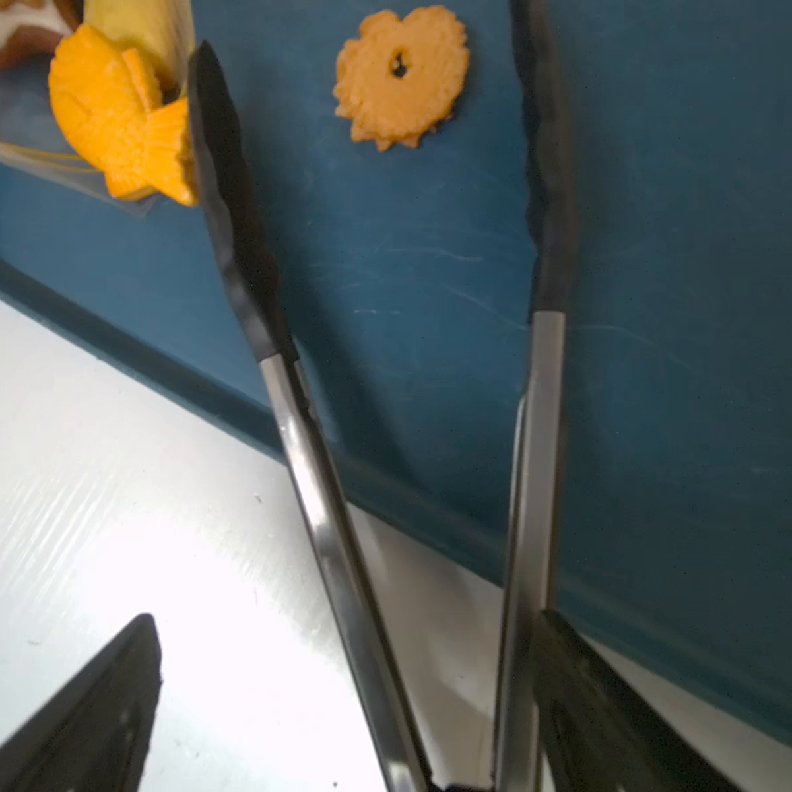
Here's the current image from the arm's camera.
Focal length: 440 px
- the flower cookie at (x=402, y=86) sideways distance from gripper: Right by 1.9 cm
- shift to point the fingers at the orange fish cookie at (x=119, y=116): Left by 7.1 cm / up by 9.7 cm
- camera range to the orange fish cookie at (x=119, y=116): 14.2 cm
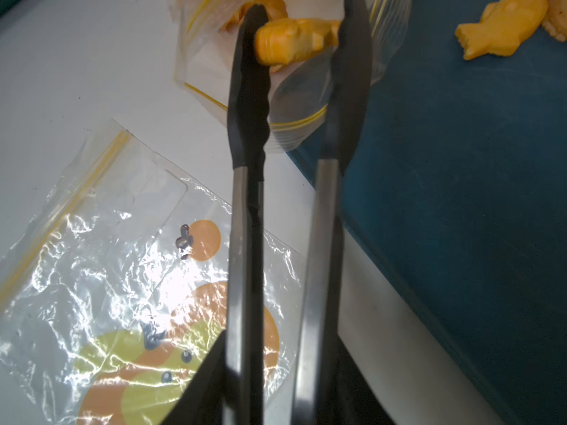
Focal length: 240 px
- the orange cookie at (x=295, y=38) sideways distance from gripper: Right by 0.8 cm
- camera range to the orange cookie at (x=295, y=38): 9.4 cm
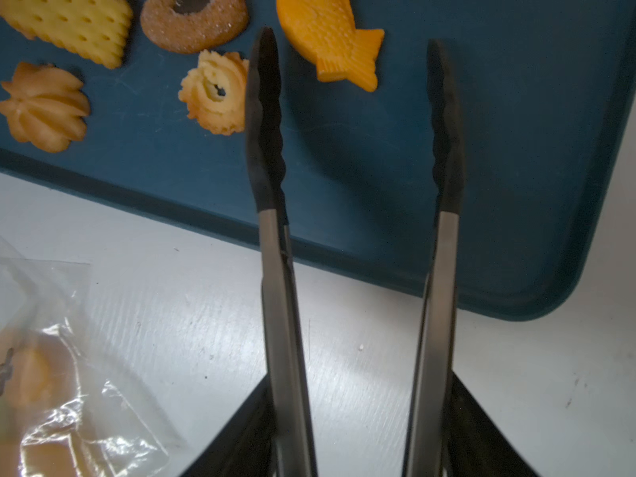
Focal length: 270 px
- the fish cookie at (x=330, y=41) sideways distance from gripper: Left by 1.4 cm
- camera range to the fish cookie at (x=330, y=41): 13.6 cm
